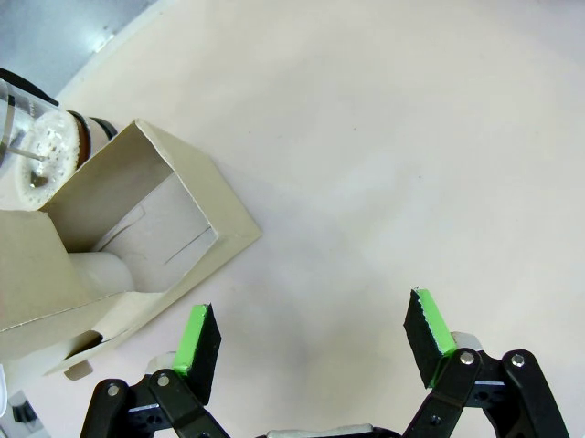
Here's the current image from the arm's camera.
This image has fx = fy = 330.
the point at 401,311 z distance from camera:
22.9 cm
range delta the point at 186,58 minus the point at 50,300:
13.7 cm
camera depth of the point at 519,200:
21.8 cm
depth to the point at 286,165:
24.7 cm
